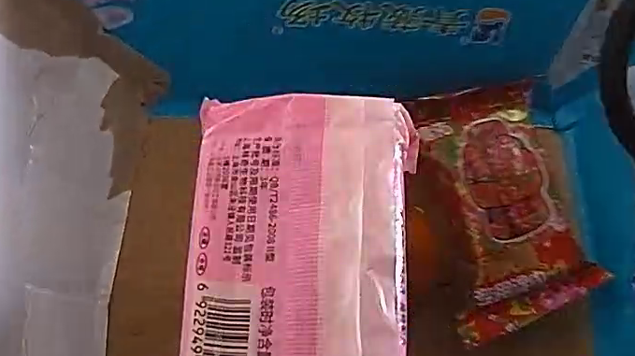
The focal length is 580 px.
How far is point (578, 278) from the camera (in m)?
0.267
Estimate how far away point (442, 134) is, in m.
0.286
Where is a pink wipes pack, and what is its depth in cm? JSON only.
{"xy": [292, 323], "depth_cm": 11.3}
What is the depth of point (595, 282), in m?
0.264
